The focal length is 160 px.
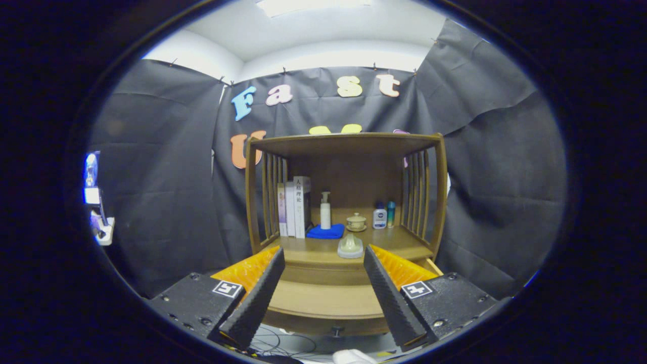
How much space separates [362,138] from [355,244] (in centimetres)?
34.2

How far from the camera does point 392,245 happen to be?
0.485 m

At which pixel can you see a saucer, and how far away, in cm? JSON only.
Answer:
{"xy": [357, 230], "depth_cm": 65.1}

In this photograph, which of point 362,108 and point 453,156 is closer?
point 453,156

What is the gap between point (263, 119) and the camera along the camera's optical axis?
1.050 metres

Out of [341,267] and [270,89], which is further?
[270,89]

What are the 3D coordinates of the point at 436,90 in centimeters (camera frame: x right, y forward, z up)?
(73.6, 71.7, 73.4)

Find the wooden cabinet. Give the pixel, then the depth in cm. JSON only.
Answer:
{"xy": [349, 144], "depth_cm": 47.8}

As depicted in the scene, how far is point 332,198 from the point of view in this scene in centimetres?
73.9

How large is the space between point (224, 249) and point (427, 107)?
2010 mm

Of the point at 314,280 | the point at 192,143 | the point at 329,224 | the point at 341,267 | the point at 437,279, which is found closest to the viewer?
the point at 437,279

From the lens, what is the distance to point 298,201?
0.592m

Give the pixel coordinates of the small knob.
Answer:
(335, 331)

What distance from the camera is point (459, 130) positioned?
25.63 inches

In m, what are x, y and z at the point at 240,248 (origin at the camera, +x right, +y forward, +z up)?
(-0.685, 1.041, -0.578)

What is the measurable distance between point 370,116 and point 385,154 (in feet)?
1.755

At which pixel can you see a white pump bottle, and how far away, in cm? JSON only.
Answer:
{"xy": [325, 210], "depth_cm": 69.6}

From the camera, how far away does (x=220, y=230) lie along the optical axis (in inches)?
39.70

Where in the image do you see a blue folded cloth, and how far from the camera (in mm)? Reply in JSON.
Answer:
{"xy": [326, 231], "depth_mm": 611}

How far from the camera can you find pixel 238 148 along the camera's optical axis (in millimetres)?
1029

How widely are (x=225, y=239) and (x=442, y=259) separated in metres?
1.576

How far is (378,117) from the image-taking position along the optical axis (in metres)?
1.005
